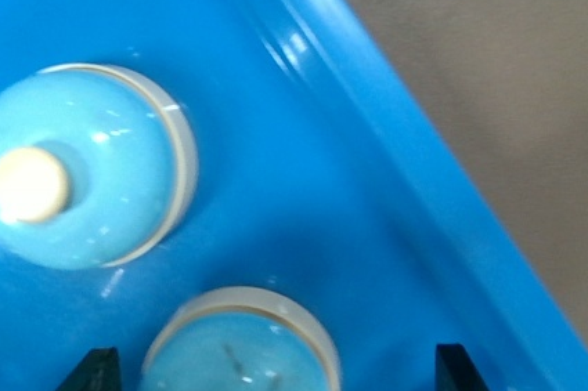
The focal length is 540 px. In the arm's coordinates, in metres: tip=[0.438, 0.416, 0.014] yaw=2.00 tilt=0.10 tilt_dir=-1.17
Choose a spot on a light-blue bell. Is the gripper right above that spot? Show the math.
Light-blue bell: pixel (238, 388)
Where the gripper would land: (277, 355)
Gap right in the image ≈ -0.008 m
Gap up in the image ≈ 0.002 m
Image right, in the arm's axes = (cos(yaw), sin(yaw)) = (cos(2.00), sin(2.00)) = (-0.416, 0.909)
Image up, in the arm's axes = (-sin(yaw), cos(yaw)) = (-0.909, -0.416)
Move = gap right × image right + gap up × image up = -0.008 × (-0.416, 0.909) + 0.002 × (-0.909, -0.416) = (0.002, -0.008) m
New position = tip + move = (0.438, 0.416) + (0.002, -0.008) = (0.440, 0.408) m
Length of the move = √(0.002² + (-0.008)²) = 0.008 m
Lined up (within 0.02 m)? 0.008 < 0.02, so yes
